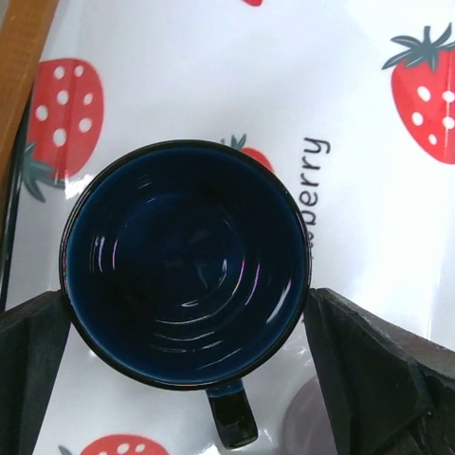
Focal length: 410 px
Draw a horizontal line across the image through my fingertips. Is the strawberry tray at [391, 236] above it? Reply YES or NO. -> YES
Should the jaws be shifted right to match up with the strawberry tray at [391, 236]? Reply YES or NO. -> YES
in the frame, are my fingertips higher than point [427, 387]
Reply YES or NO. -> YES
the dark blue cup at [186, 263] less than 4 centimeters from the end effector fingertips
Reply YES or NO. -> YES
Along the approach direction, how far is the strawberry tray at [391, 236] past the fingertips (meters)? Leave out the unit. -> 0.079
